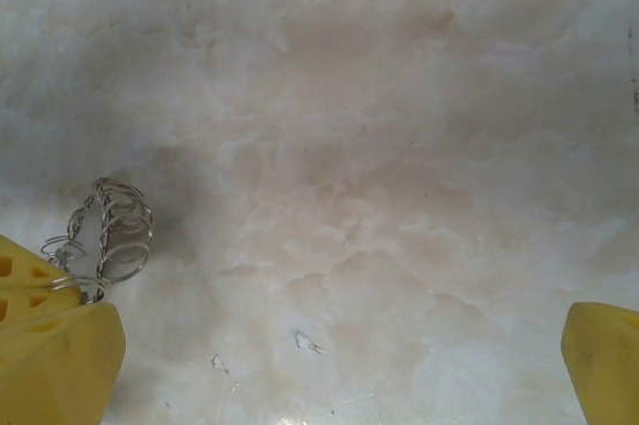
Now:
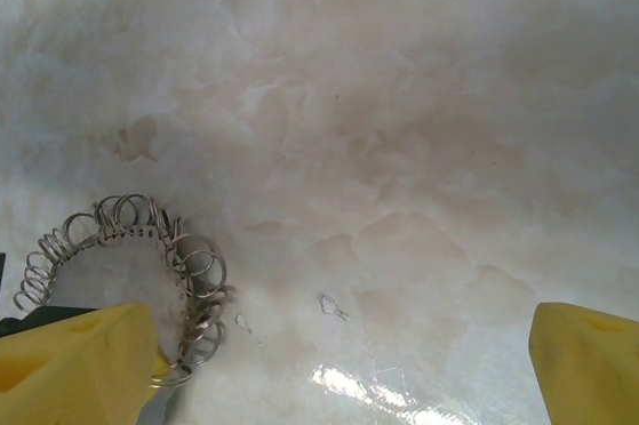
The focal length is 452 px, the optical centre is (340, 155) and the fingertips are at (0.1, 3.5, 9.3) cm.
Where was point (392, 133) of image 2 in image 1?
[356, 181]
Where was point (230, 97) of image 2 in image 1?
[205, 150]
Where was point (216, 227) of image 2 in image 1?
[192, 273]
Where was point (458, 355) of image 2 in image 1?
[422, 377]
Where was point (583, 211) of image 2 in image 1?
[518, 243]
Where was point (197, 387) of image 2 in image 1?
out of view
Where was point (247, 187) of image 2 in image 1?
[223, 234]
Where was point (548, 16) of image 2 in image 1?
[481, 83]
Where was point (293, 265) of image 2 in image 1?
[268, 305]
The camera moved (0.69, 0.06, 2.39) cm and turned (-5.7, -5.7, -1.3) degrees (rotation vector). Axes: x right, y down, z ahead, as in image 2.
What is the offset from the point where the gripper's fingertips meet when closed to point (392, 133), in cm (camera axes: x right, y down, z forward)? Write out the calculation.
Same point in image 1: (356, 181)
Lens distortion: small
Without the rotation = (356, 181) rotated by (5.7, 5.7, 1.3) degrees = (401, 137)
Parallax in x = 401 - 392 = 9 px, too small to triangulate
Depth: about 17.7 cm
Right of the camera = (x - centre x) * depth / focal length = (392 - 340) * 17.7 / 452 = 2.0 cm
Down from the camera = (y - centre y) * depth / focal length = (133 - 155) * 17.7 / 452 = -0.9 cm
Offset = (right, down, depth) - fingertips = (2.0, -0.9, 17.7) - (0.1, 3.5, 9.3) = (1.9, -4.4, 8.4) cm
Would closing now pinch that exact spot? no
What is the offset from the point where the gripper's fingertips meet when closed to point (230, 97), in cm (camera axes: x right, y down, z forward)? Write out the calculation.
Same point in image 1: (205, 150)
Lens distortion: small
Without the rotation = (205, 150) rotated by (5.7, 5.7, 1.3) degrees = (253, 103)
Parallax in x = 253 - 230 = 23 px
Pixels from centre = 253 - 340 = -87 px
Depth = (focal length * move right - pixels from centre * move ahead) / parallax = (452 * 0.69 - (-87) * 2.39) / 23 = (311.88 - (-207.93)) / 23 = 519.81 / 23 = 22.6 cm
Right of the camera = (x - centre x) * depth / focal length = (230 - 340) * 22.6 / 452 = -5.5 cm
Down from the camera = (y - centre y) * depth / focal length = (97 - 155) * 22.6 / 452 = -2.9 cm
Offset = (right, down, depth) - fingertips = (-5.5, -2.9, 22.6) - (0.1, 3.5, 9.3) = (-5.6, -6.4, 13.3) cm
Would closing now pinch that exact spot? no
